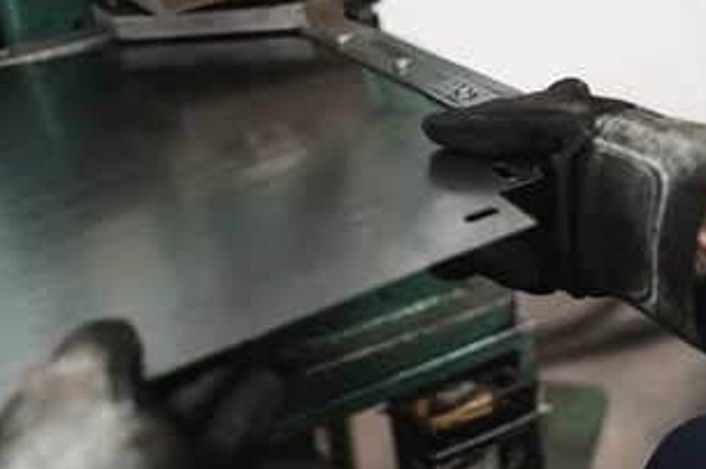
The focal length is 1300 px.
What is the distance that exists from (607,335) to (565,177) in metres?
1.50

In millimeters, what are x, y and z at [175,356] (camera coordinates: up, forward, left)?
(-69, 749, 100)

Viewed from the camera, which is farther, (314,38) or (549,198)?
(314,38)

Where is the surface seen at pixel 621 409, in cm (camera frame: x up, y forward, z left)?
(-31, 229, -47)

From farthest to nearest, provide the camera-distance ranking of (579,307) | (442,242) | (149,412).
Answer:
1. (579,307)
2. (442,242)
3. (149,412)

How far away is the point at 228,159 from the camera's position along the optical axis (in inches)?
38.9

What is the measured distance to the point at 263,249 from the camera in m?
0.84

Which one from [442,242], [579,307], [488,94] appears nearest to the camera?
[442,242]

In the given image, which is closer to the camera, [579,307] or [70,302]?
[70,302]

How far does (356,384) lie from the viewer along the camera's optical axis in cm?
106

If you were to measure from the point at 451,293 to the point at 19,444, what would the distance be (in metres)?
0.54

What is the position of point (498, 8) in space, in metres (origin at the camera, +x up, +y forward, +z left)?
(0.36, 2.03, -0.23)

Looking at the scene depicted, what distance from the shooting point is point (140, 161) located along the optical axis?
3.32 feet

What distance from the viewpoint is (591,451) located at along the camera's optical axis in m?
2.21

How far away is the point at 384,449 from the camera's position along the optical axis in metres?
2.19

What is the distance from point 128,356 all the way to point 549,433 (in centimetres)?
161

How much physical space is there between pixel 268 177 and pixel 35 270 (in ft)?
0.57

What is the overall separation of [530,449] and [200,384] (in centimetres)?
63

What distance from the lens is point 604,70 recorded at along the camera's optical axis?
218cm

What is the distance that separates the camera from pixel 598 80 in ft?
7.17

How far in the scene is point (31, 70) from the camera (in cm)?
124

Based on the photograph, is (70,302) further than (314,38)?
No

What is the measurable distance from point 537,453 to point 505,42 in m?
0.92
